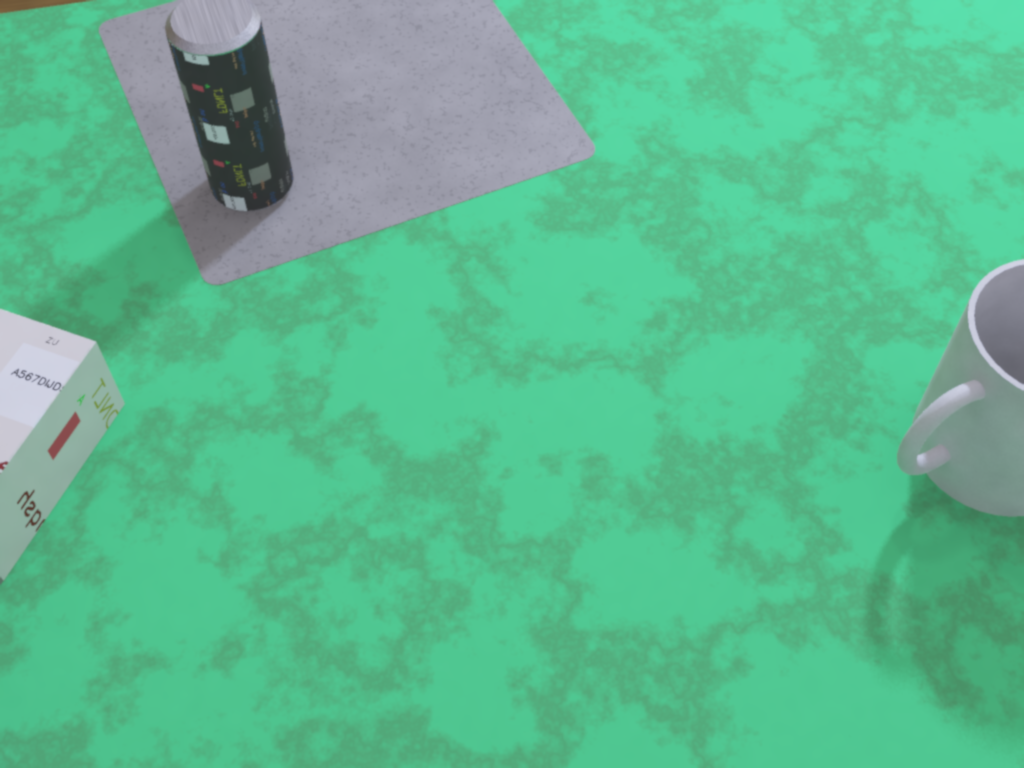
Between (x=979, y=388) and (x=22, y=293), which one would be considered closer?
(x=979, y=388)

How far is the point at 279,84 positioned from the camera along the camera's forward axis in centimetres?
85.8

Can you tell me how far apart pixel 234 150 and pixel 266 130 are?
0.022m

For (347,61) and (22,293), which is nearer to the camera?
(22,293)

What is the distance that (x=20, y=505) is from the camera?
639mm

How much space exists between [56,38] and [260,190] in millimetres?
238

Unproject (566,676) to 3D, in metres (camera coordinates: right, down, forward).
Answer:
(0.027, 0.144, 0.617)

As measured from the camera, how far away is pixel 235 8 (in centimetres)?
69.8

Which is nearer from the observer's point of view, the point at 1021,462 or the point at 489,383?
the point at 1021,462

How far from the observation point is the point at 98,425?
0.688 m

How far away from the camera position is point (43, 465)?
0.648m

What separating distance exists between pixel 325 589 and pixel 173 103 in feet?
1.259

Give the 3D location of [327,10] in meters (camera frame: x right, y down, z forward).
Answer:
(-0.133, -0.270, 0.902)

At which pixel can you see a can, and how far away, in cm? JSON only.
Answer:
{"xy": [231, 101], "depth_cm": 71.1}

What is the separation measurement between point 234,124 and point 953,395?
42.4cm

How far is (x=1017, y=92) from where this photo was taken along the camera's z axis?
2.799ft

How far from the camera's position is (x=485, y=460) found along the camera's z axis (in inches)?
27.07

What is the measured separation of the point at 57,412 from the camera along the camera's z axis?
645 millimetres
